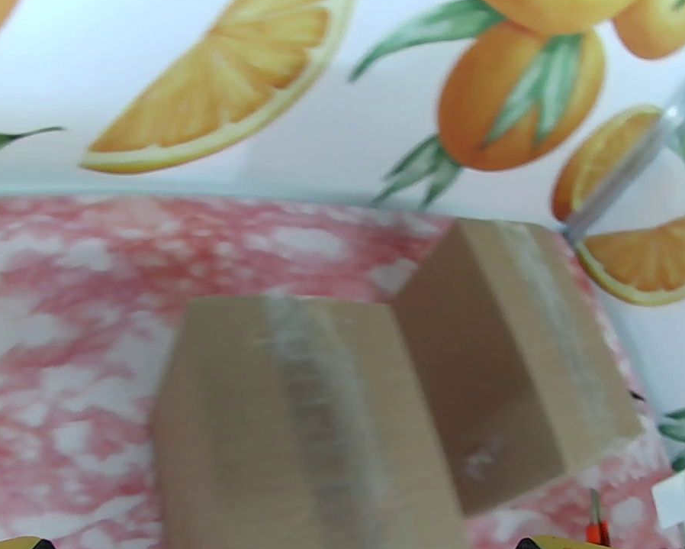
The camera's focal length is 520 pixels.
Query: Given pixel x=537, y=221 and pixel x=655, y=431, return the one farther from the camera. Reply in plain English.
Result: Of pixel x=537, y=221 and pixel x=655, y=431, the more remote from the camera is pixel x=537, y=221.
Query: How far away from the viewer does pixel x=184, y=390 sit? Reply in plain English.
Result: As far as I can tell, pixel x=184, y=390 is 10.1 in from the camera.
Query: Seen from the camera, which is farther off, pixel x=498, y=382 or pixel x=390, y=203? Reply in plain English.
Result: Of the pair pixel x=498, y=382 and pixel x=390, y=203, the one farther out is pixel x=390, y=203.
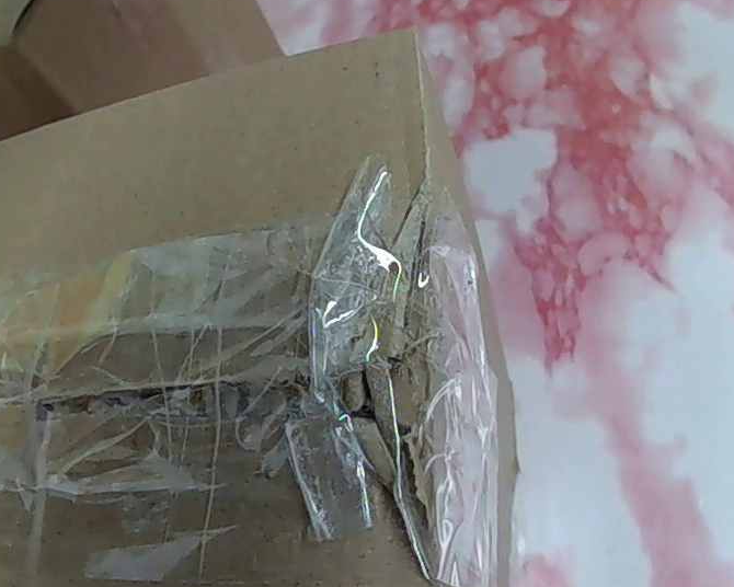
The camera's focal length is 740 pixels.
Query: Given pixel x=477, y=162 and pixel x=167, y=332, return the one farther from the camera. Reply in plain English.
Result: Of pixel x=477, y=162 and pixel x=167, y=332, the more remote from the camera is pixel x=477, y=162.
Query: How far away from the viewer does pixel x=434, y=579 sit? Reply in plain English.
Result: As far as I can tell, pixel x=434, y=579 is 3.3 in from the camera.
Query: Seen from the camera, which is farther off, pixel x=697, y=504 or pixel x=197, y=527? Reply in plain English.
Result: Of the pair pixel x=697, y=504 and pixel x=197, y=527, the one farther out is pixel x=697, y=504.
